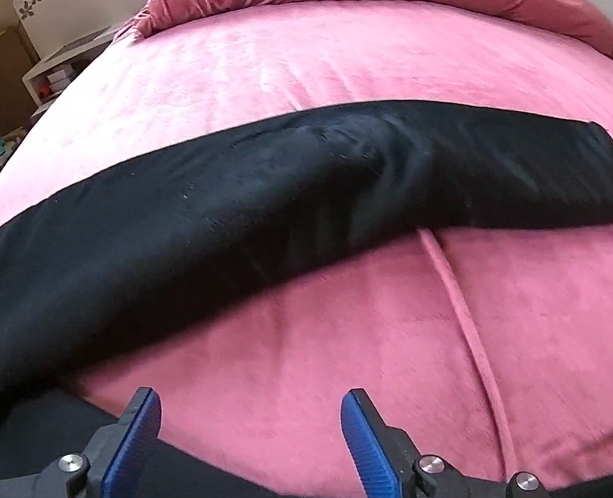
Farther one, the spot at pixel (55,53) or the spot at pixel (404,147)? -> That's the spot at pixel (55,53).
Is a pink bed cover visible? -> yep
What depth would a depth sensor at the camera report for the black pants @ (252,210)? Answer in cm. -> 18.5cm.
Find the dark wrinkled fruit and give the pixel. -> No dark wrinkled fruit in view, so I can't say.
